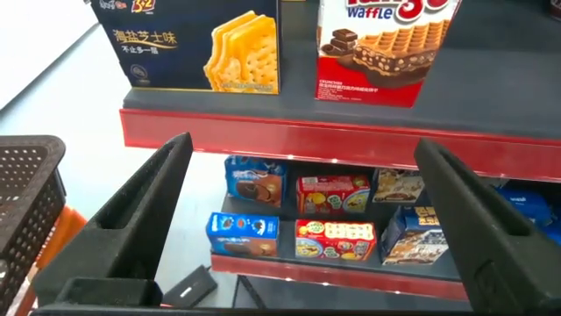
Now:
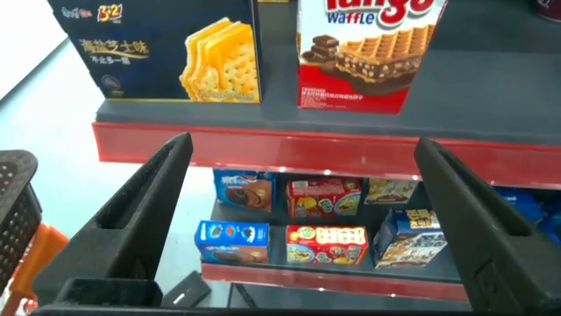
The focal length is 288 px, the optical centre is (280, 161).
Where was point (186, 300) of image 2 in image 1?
[192, 294]
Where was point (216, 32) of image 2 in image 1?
[241, 25]
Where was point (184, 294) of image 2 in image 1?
[191, 288]
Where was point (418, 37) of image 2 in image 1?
[434, 32]
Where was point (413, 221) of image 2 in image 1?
[421, 218]
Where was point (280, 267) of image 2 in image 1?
[288, 261]
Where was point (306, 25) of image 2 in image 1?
[327, 19]
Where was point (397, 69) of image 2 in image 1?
[412, 63]
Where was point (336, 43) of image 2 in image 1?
[354, 37]
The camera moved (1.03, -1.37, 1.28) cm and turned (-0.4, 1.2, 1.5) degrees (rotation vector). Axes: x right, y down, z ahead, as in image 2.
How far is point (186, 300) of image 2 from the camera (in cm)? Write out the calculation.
Same point in image 1: (192, 294)
Lens distortion: small
With the camera's turn undone = (192, 294) rotated by (0.4, -1.2, -1.5) degrees = (189, 295)
Shift in y = 295 − 300 = -5 px, too small to triangulate
Depth by eye ≈ 97.6 cm
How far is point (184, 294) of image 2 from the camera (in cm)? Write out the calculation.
Same point in image 1: (191, 288)
Lens distortion: small
With the camera's turn undone = (191, 288) rotated by (0.4, -1.2, -1.5) degrees = (188, 289)
Shift in y = 289 − 294 = -5 px, too small to triangulate
Depth by eye ≈ 98.3 cm
